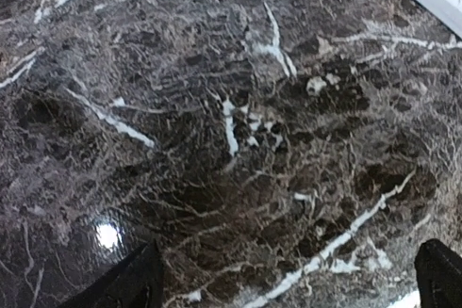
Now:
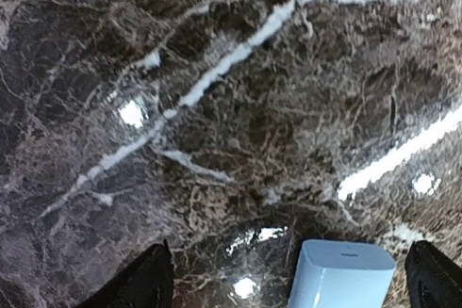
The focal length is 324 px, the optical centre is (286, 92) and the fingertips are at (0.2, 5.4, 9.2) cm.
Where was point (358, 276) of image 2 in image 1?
out of view
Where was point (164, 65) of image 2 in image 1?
[203, 301]
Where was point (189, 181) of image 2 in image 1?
out of view
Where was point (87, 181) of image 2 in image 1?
out of view
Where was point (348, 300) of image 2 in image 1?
out of view
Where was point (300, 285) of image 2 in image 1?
out of view
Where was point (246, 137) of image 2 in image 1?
out of view
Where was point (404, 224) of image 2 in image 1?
out of view
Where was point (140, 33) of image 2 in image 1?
[187, 275]
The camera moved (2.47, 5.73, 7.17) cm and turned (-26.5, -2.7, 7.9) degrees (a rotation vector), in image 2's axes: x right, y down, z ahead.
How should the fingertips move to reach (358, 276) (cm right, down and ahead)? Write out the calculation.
In image 1: out of view, so can't triangulate
Estimated depth ≈ 11.7 cm
Right of the camera ≈ 3.0 cm
Down from the camera ≈ 7.6 cm
Offset = (right, down, depth) - fingertips = (3.0, 7.6, 11.7) - (0.2, 5.4, 9.2) = (2.8, 2.2, 2.5) cm
Between the fingers? no
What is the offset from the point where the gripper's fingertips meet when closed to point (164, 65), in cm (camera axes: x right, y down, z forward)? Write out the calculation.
In image 1: (203, 301)
Lens distortion: noticeable, but triangulation still works here
With the camera's turn undone = (203, 301) rotated by (26.5, 2.7, -7.9) degrees = (246, 134)
Parallax in x = 246 - 164 = 82 px
Pixels from centre = 246 - 286 = -40 px
Depth = (focal length × move right - pixels from centre × move ahead) / parallax = (324 × 2.47 - (-40) × 7.17) / 82 = (800.28 - (-286.8)) / 82 = 1087.08 / 82 = 13.3 cm
Right of the camera ≈ -5.3 cm
Down from the camera ≈ -1.2 cm
Offset = (right, down, depth) - fingertips = (-5.3, -1.2, 13.3) - (0.2, 5.4, 9.2) = (-5.5, -6.6, 4.1) cm
Between the fingers? no
